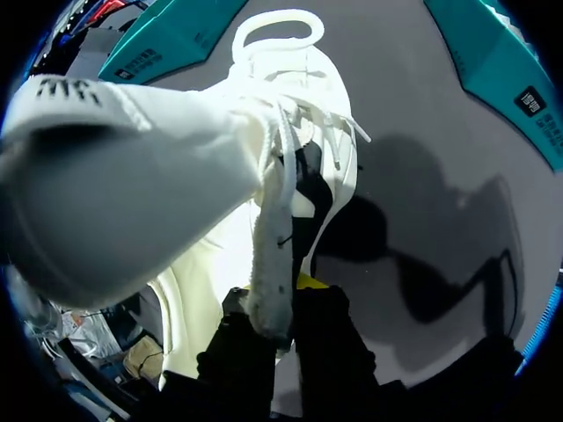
Between the surface at <210, 73> and the surface at <441, 177>, the one that comes first in depth is the surface at <441, 177>.
From the lens, the surface at <398, 284> is about 153 millimetres away.
The distance from the camera to the surface at <375, 184> is 165 millimetres.
The image puts the surface at <361, 319> at a depth of 162 millimetres.
Straight-line distance, the surface at <398, 284> to the surface at <375, 184>: 107 millimetres.
distance from the surface at <210, 73> to the surface at <373, 160> is roughly 278 millimetres
In this image, the depth of the surface at <373, 160> is roughly 166 millimetres.
The z-distance from the camera to the surface at <149, 295> is 266 millimetres.
